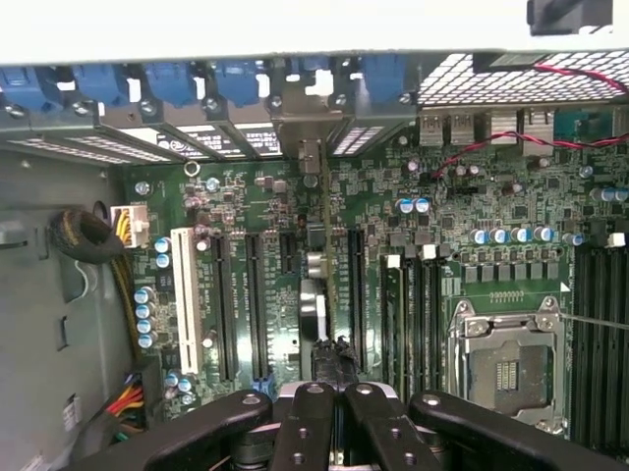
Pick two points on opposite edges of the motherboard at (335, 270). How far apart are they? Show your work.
Real size: about 27.4 cm
Opposite edges: (134, 262), (574, 280)
Apparent size = sqrt((574 - 134)^2 + (280 - 262)^2) = 440 px
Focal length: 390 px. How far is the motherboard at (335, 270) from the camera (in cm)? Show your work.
Depth = focal length * real size / apparent size = 390 * 27.4 / 440 = 24.3 cm
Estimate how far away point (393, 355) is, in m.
0.241
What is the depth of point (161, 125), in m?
0.126
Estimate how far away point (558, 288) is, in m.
0.243
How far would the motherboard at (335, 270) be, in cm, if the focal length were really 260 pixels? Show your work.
Depth = focal length * real size / apparent size = 260 * 27.4 / 440 = 16.2 cm
